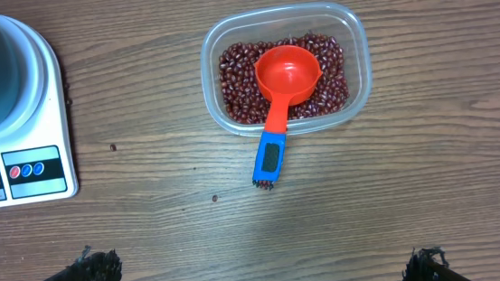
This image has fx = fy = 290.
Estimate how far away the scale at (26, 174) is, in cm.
33.6
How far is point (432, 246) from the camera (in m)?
0.345
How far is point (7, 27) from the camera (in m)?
0.317
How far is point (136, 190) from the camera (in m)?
0.355
